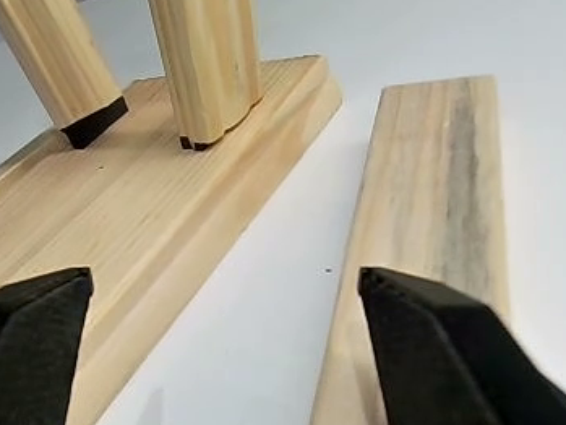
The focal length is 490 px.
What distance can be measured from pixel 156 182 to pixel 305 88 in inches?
2.97

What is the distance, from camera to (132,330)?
5.89 inches

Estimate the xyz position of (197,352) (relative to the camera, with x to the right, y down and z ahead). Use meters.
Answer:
(-0.027, 0.044, 0.148)

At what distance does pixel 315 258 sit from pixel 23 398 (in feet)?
0.358

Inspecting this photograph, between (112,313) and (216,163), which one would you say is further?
(216,163)

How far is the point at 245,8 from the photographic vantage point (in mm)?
193

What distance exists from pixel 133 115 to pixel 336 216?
0.453 ft

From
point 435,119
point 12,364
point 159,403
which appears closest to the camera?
point 12,364

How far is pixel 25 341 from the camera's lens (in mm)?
70

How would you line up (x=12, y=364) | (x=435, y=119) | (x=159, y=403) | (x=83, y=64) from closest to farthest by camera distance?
1. (x=12, y=364)
2. (x=159, y=403)
3. (x=435, y=119)
4. (x=83, y=64)

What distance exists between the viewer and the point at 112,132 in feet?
0.828

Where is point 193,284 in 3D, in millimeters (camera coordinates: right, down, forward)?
(-31, 25, 169)

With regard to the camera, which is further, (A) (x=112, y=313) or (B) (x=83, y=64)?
(B) (x=83, y=64)

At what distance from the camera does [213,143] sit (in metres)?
0.198

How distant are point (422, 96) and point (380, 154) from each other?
3.6 cm

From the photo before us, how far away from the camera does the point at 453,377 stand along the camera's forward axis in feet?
0.210

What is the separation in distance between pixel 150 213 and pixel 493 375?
0.138 metres

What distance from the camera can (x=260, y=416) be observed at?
124 millimetres

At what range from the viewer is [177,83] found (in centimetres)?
18.3

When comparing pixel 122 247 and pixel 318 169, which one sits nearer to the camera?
pixel 122 247

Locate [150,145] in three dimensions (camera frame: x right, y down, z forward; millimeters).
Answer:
(-61, -30, 222)

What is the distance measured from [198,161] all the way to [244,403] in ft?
0.327

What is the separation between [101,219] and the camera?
18.6cm
